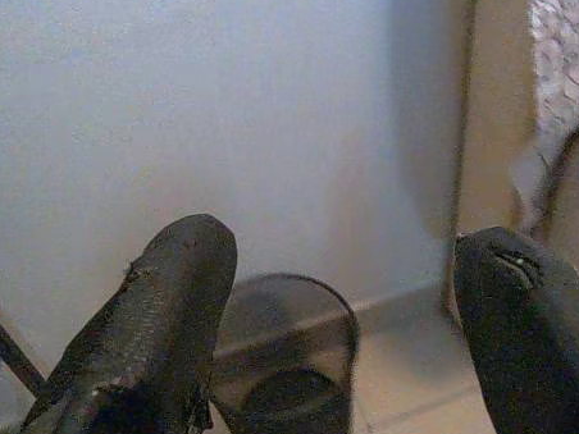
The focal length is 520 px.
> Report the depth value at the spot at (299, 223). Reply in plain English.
The distance between the lens and the spot at (299, 223) is 32.7 inches.
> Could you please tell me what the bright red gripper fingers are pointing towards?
The gripper fingers are actually black or dark grey, not bright red, and they point towards a pale surface.
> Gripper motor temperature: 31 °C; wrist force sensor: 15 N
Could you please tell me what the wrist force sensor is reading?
It reads 15 N.
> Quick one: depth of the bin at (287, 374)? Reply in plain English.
The camera's distance to the bin at (287, 374) comes out to 36.2 inches.
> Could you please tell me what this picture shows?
It shows two dark gripper fingers above a dark, see-through bin that stands on a tiled floor against a pale surface.
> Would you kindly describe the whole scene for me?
Two dark, worn-looking gripper fingers reach in from the bottom of the view, with a dark see-through container on a light tiled floor between them. A smooth, pale bluish-grey surface fills most of the background. On the right there is a tan vertical strip and some whitish, bumpy material.
